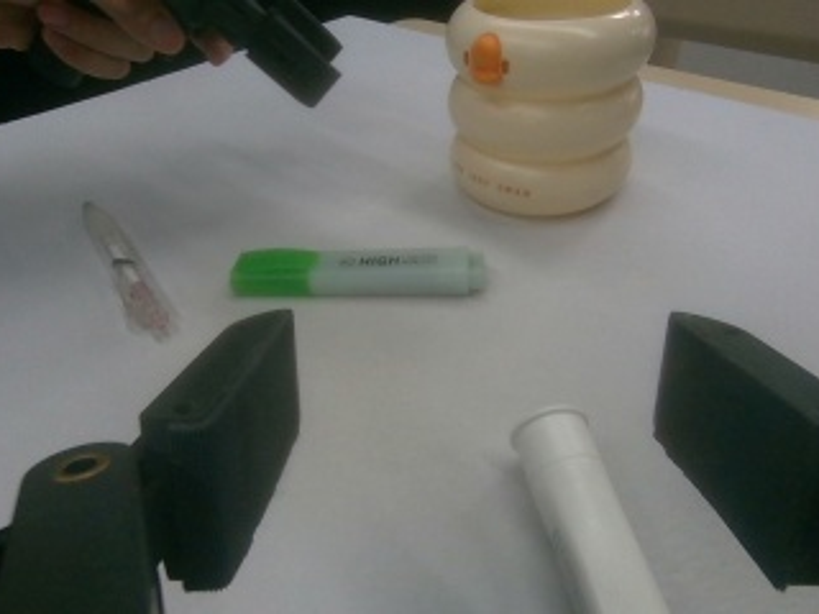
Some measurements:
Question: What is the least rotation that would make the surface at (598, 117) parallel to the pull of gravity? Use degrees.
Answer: 13

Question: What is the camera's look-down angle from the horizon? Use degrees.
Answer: 42

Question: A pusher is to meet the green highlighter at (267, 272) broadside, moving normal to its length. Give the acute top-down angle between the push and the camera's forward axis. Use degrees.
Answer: 6

